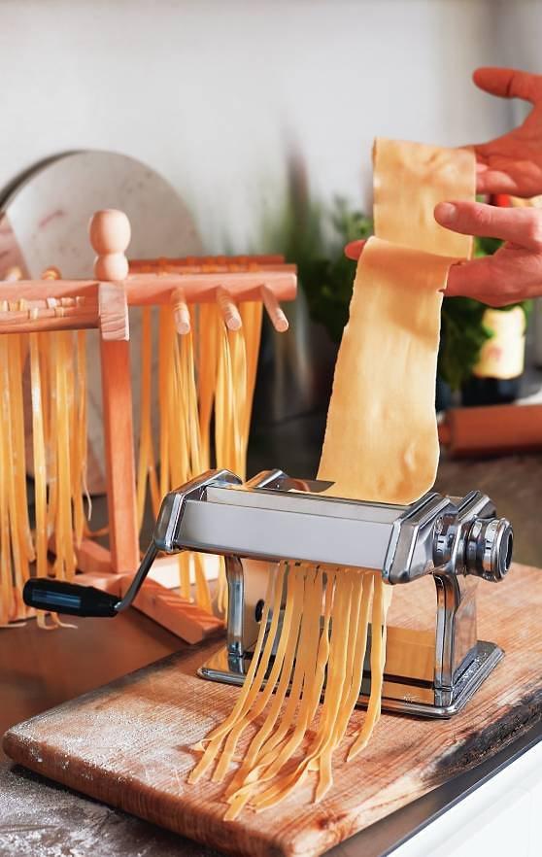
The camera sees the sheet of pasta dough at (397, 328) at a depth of 1.2 m.
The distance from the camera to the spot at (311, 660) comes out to 1.1 m.
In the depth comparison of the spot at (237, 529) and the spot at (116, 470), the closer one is the spot at (237, 529).
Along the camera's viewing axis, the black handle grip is 1.2 m out.
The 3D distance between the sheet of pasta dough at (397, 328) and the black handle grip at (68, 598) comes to 0.3 m.
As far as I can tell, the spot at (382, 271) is 1.3 m from the camera.
